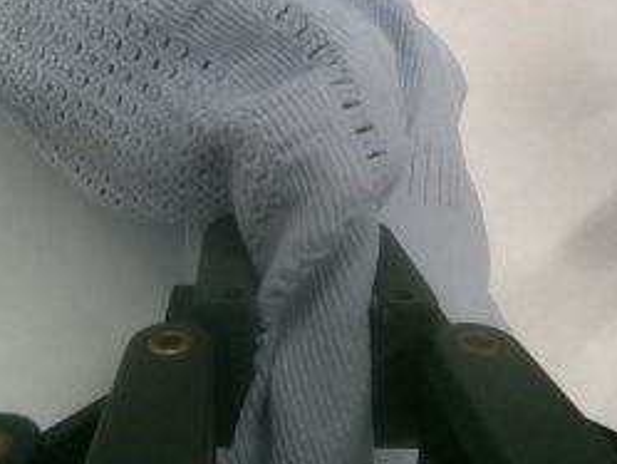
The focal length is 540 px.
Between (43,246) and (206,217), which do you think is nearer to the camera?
(206,217)

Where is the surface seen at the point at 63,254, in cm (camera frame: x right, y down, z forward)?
(-7.9, 0.7, 16.4)

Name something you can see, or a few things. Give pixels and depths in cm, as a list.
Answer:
- pale blue knitted garment (211,90): 9.0 cm

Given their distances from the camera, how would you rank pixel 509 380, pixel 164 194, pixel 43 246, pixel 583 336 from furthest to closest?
pixel 583 336 → pixel 43 246 → pixel 164 194 → pixel 509 380

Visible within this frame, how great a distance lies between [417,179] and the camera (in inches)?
5.05

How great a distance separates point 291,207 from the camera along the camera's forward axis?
0.280 feet

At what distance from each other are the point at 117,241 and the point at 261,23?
0.359 feet

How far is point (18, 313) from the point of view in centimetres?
15.4

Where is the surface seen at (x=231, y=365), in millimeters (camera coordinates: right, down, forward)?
(-12, 20, 81)

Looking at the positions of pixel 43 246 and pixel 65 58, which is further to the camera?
pixel 43 246

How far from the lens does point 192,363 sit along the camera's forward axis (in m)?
0.068

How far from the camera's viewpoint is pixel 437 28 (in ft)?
0.878

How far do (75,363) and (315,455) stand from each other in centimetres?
10.8

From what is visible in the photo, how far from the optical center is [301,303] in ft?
0.277

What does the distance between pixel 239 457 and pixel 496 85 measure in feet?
0.813

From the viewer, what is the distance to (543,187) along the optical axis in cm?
28.3

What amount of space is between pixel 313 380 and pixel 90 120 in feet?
0.191

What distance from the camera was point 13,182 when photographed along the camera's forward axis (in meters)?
0.160
